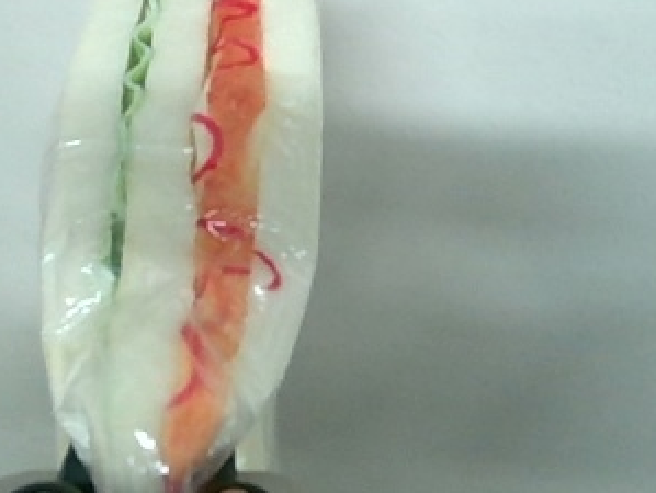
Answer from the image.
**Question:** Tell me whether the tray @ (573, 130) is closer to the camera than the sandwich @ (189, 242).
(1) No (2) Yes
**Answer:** 1

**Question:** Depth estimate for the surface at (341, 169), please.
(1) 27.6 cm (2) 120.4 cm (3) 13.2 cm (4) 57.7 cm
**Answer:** 1

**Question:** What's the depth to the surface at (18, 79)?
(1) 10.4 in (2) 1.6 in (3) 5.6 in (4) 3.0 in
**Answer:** 1

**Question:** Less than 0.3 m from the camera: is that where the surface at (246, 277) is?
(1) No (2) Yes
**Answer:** 2

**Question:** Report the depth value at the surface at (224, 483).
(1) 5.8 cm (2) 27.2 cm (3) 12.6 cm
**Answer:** 3

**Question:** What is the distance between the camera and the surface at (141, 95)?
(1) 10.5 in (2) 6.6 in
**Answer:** 2

